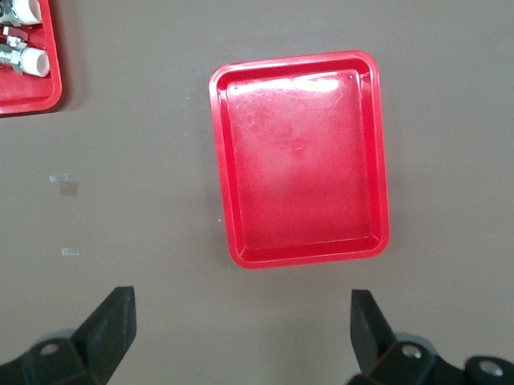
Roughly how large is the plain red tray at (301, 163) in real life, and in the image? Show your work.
Real span: about 33.1 cm
Edges: (291, 57), (312, 263)
Apparent span = sqrt((312 - 291)^2 + (263 - 57)^2) = 207 px
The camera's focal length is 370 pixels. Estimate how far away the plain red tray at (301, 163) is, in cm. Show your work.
Distance from the camera = focal length * real span / apparent span = 370 * 33.1 / 207 = 59.2 cm
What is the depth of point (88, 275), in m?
0.641
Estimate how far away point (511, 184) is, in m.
0.612
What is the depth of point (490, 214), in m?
0.618
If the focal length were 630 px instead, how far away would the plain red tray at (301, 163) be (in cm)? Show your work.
Distance from the camera = focal length * real span / apparent span = 630 * 33.1 / 207 = 100.7 cm
